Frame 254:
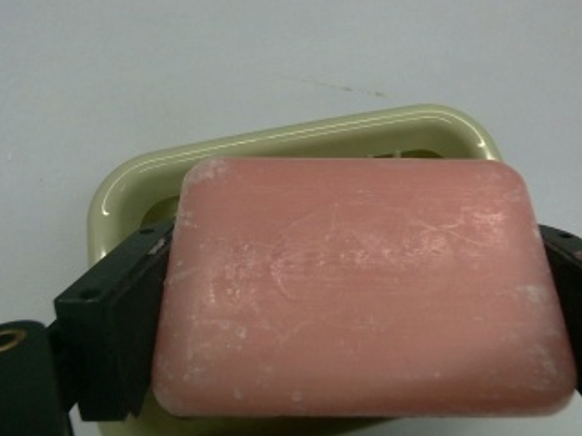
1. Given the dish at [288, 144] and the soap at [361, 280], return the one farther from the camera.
dish
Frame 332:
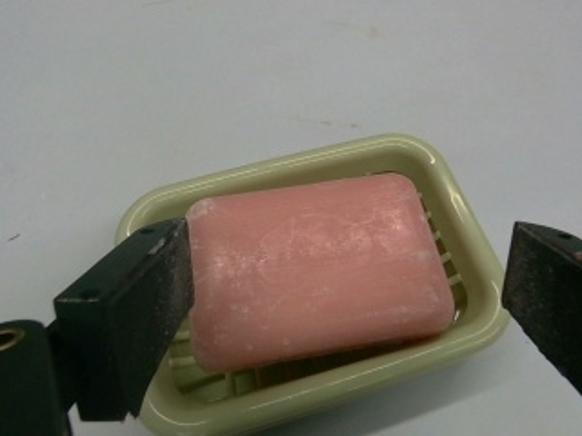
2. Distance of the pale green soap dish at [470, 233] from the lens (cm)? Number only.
13.2
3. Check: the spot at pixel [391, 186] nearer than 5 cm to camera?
no
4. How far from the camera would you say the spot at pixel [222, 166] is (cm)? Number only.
18.6
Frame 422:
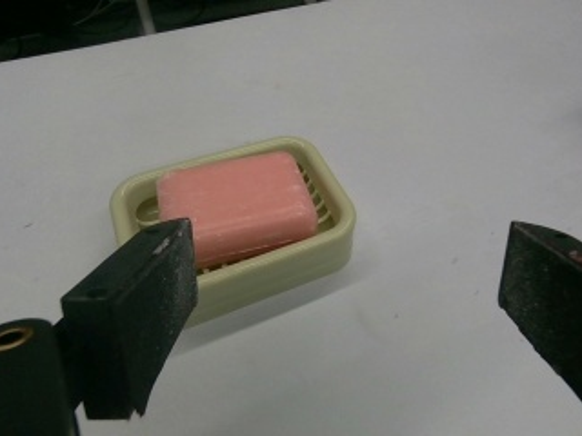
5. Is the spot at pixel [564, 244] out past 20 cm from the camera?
no
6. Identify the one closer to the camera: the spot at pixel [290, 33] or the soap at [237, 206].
soap at [237, 206]
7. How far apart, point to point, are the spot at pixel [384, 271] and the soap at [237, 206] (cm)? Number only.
9.5
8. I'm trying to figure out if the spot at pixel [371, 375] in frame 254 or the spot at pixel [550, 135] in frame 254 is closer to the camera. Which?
spot at pixel [371, 375] in frame 254
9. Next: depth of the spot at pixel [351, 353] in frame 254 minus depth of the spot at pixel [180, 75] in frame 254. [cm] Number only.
-10.4
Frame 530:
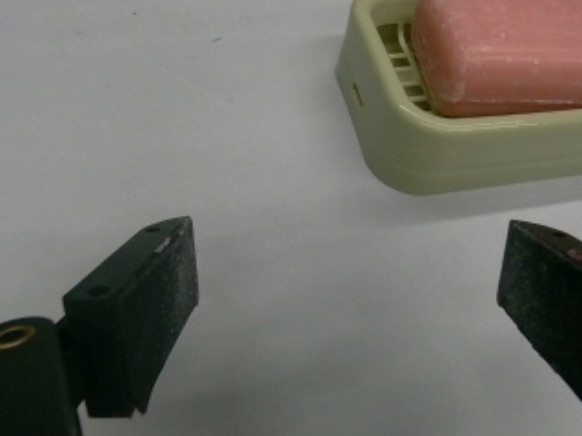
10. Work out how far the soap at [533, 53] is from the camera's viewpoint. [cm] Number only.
12.8
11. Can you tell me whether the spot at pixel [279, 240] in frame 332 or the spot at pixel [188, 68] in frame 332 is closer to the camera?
spot at pixel [279, 240] in frame 332
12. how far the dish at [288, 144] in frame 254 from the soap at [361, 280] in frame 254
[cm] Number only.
6.0
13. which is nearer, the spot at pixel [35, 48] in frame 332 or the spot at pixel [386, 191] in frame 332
spot at pixel [386, 191] in frame 332
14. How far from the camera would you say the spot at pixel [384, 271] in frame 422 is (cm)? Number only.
22.8
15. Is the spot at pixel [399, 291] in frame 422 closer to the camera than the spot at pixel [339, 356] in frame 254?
no
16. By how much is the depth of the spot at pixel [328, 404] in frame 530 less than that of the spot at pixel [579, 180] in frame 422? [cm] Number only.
16.5
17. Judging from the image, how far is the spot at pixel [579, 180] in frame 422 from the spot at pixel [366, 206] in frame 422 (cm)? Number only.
16.3
